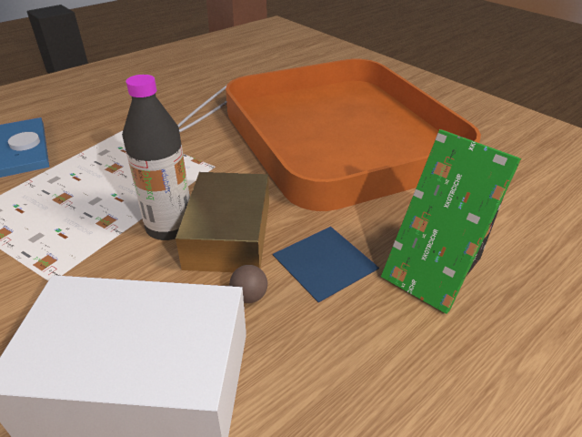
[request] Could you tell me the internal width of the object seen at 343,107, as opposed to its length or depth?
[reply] 317 mm
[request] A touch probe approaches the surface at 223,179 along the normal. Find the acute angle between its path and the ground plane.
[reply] 90°
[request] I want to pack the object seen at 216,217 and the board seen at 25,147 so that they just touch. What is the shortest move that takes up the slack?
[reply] 268 mm
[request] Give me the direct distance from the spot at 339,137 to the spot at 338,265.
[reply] 307 mm
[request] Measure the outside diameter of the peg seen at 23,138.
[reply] 45 mm
